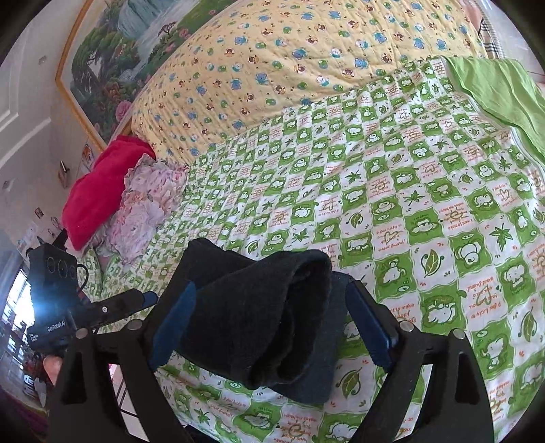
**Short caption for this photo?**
Dark cloth on a checked bed

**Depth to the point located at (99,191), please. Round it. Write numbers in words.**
Fifty-seven centimetres.

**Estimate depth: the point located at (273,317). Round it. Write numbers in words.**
Thirteen centimetres.

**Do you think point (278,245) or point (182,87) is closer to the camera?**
Point (278,245).

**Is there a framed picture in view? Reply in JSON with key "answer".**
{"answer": "yes"}

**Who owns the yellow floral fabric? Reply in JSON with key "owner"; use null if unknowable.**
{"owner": null}

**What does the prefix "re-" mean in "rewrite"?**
It means "again".

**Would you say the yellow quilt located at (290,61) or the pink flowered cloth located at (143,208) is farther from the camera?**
The pink flowered cloth.

